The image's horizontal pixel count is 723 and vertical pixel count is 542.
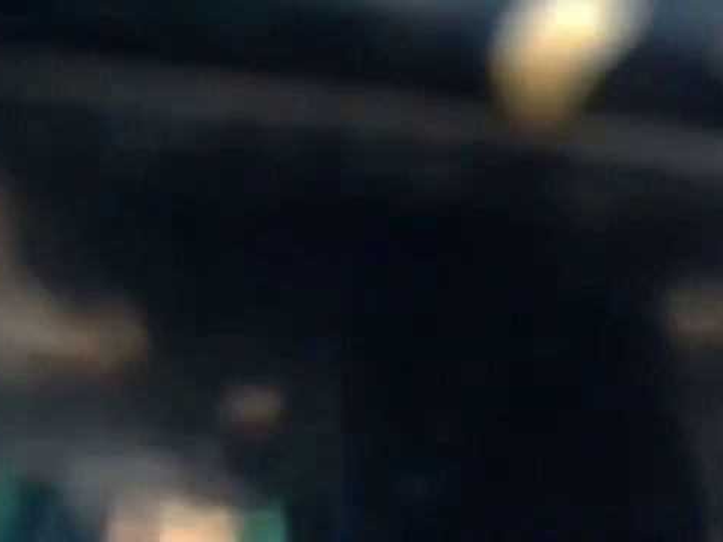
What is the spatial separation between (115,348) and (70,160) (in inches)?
0.53

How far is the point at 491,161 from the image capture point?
0.038 metres

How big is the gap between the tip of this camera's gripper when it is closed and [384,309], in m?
0.074

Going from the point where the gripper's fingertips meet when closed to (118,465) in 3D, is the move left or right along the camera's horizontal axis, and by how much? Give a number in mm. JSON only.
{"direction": "left", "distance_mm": 20}

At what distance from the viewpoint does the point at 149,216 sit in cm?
3.3

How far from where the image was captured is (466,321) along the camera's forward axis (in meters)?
0.038

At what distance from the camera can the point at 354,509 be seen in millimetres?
37

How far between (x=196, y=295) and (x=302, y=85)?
17 millimetres

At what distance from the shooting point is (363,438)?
37mm

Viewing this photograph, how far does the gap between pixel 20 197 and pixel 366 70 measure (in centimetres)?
2.6

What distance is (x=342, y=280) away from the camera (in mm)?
36

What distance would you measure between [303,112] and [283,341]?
17mm

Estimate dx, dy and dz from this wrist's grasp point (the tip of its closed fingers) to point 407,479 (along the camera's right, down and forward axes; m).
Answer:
(0.002, -0.003, -0.072)

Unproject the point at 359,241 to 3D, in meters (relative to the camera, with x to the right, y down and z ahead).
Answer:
(0.000, -0.002, 0.036)

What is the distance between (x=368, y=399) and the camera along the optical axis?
3.7 cm

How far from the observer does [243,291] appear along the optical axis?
0.115ft

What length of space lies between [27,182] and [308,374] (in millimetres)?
24

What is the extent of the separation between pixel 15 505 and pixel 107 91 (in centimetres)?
3.0

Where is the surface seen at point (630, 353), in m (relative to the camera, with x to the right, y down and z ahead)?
(0.021, 0.007, 0.041)

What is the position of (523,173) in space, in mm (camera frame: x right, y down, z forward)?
(12, -7, 39)

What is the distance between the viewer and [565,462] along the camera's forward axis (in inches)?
1.58
